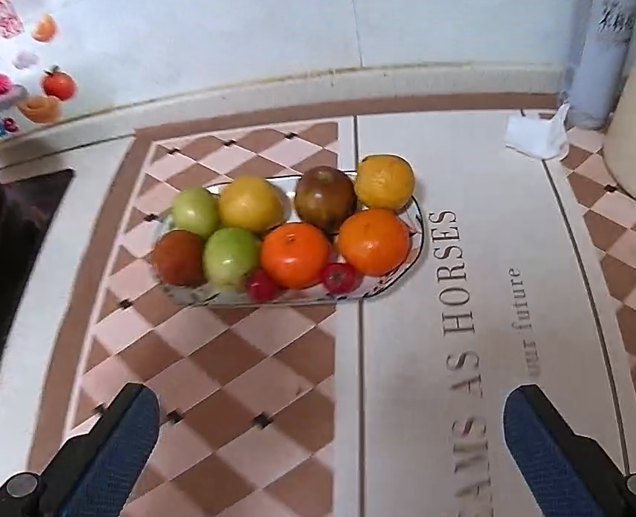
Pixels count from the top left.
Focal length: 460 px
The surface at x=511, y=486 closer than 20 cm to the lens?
nope
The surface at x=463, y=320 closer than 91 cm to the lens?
yep
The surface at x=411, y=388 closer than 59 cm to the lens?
yep
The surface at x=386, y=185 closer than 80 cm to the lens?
yep
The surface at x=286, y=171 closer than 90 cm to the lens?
yep
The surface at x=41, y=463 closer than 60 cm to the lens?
yep
